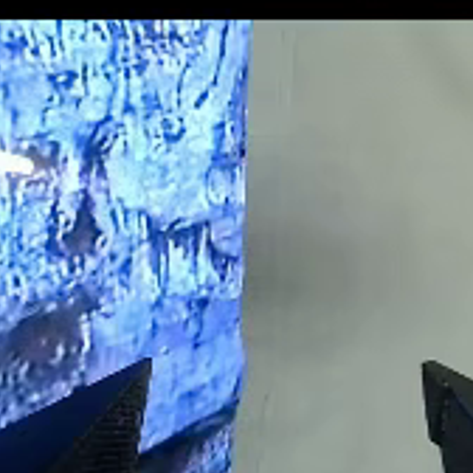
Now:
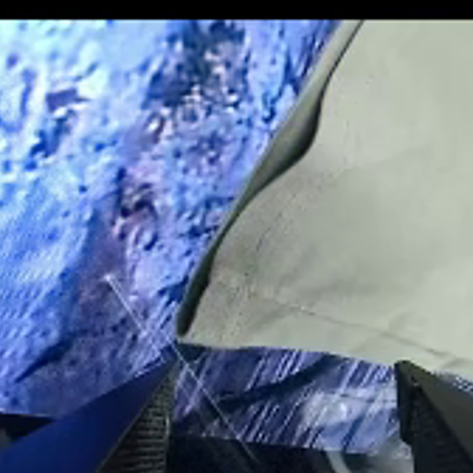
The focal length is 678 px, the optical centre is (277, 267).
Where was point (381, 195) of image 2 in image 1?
[318, 261]
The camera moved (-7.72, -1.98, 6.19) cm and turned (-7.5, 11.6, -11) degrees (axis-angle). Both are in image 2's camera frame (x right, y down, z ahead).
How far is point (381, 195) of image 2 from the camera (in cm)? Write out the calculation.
Match in image 1: (318, 261)
Lens distortion: small
With the camera's turn undone = (318, 261) rotated by (7.5, -11.6, 11) degrees = (189, 166)
Shift in x = 189 − 381 = -192 px
Pixels from centre = 189 − 277 = -88 px
Depth = (focal length × move right − pixels from centre × move ahead) / shift = (678 × (-7.72) − (-88) × 6.19) / (-192) = (-5234.16 − (-544.72)) / (-192) = -4689.44 / (-192) = 24.4 cm
